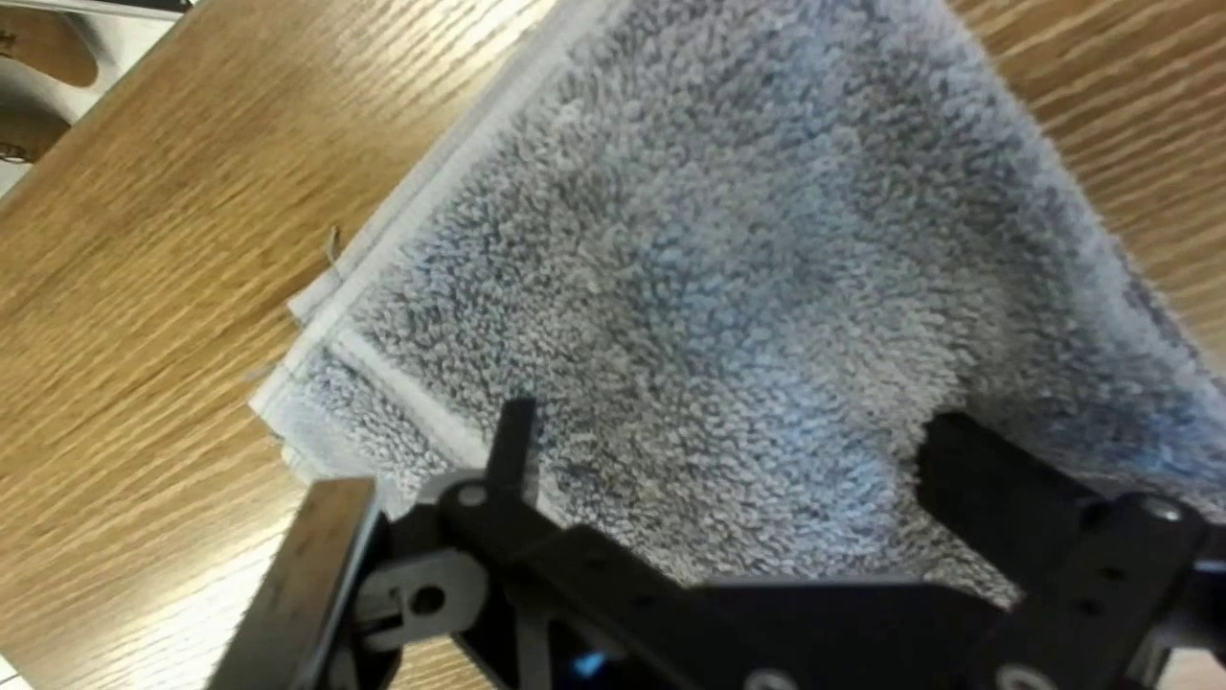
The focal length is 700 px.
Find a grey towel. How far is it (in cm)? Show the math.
Position in the image: (763, 250)
Edges: (348, 264), (1164, 309)
Size in pixels = √((1164 − 348)² + (309 − 264)²) = 817 px
Actual size ≈ 18.0 cm
Distance from the camera = focal length × actual size / size in pixels = 700 × 18.0 / 817 = 15.4 cm
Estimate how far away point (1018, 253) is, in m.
0.139
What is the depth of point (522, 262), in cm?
16.3
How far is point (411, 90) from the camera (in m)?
0.158
